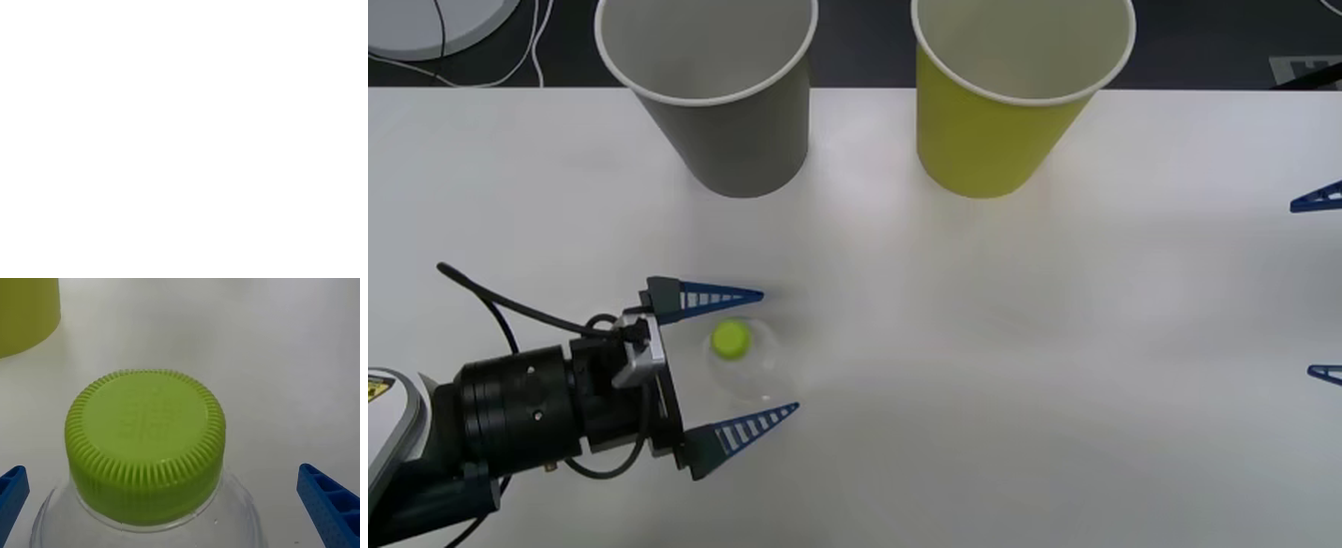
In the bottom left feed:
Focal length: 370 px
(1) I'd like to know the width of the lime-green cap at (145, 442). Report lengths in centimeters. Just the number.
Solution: 2.9
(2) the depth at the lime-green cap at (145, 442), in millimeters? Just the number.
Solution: 65
